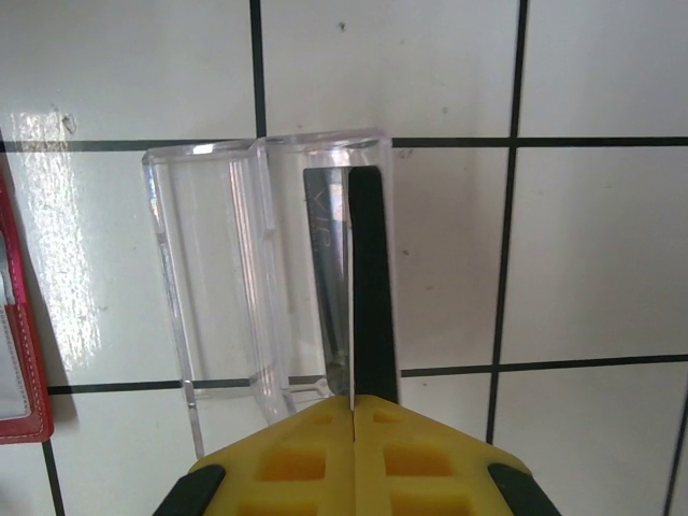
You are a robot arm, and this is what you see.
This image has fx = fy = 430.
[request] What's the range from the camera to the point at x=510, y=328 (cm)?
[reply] 18.9 centimetres
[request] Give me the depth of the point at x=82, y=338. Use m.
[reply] 0.174 metres
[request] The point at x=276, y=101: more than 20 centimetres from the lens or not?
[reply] No
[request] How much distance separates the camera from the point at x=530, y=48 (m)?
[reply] 0.162 metres
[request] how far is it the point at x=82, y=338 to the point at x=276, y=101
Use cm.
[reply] 12.5 centimetres
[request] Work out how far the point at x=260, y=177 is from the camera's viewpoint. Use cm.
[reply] 16.5 centimetres
